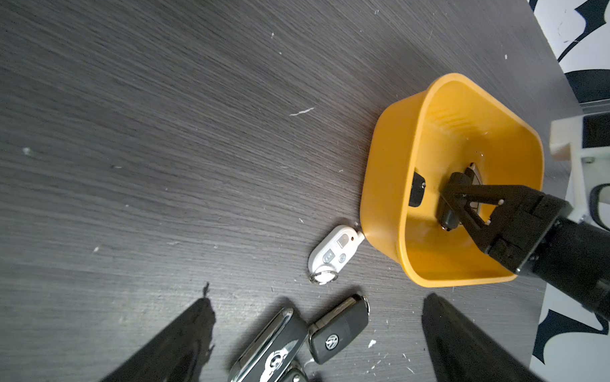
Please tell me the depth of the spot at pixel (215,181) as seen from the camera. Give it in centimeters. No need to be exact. 16 centimeters
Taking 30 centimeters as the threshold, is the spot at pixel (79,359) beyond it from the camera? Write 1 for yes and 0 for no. 0
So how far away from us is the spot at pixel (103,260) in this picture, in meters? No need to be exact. 0.14 meters
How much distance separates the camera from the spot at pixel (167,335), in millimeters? 76 millimeters
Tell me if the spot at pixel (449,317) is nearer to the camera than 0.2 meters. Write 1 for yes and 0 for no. 1
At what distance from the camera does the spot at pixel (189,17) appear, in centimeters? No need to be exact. 15 centimeters
